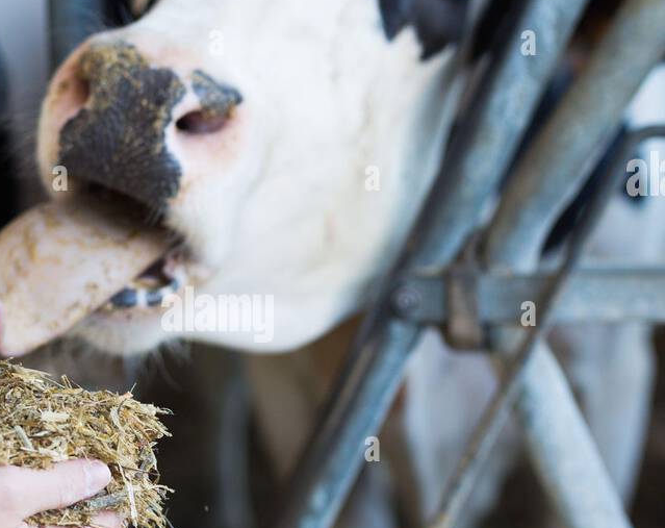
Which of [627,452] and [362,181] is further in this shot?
[627,452]

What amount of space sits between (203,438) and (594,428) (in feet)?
4.94

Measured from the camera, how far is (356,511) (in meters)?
2.81

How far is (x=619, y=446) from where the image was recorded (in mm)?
2601

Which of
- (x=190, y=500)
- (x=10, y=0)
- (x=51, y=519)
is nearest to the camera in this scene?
(x=51, y=519)

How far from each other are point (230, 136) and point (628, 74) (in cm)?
46

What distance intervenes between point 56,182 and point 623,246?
4.30ft

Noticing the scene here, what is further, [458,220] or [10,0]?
[10,0]

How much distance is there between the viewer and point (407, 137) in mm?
1904

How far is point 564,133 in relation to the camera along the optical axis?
5.43ft

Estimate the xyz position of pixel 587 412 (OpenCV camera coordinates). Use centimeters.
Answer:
(46, 27, 258)

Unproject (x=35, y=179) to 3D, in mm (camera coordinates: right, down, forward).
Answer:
(-439, -126, 2061)

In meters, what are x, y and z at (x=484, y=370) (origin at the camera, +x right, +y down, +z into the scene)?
(0.28, 0.20, 2.61)

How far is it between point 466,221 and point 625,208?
2.91 ft

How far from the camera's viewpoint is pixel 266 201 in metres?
1.72

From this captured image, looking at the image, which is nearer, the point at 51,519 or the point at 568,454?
the point at 51,519

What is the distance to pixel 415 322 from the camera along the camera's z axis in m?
1.66

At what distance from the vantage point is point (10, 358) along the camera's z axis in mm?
1504

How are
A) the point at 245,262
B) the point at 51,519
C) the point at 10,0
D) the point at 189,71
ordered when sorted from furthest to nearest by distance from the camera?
the point at 10,0, the point at 245,262, the point at 189,71, the point at 51,519

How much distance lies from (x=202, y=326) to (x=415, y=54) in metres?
0.46

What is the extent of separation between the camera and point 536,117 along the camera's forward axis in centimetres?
206

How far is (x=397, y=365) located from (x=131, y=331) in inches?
12.5

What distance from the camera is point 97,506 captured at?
113cm
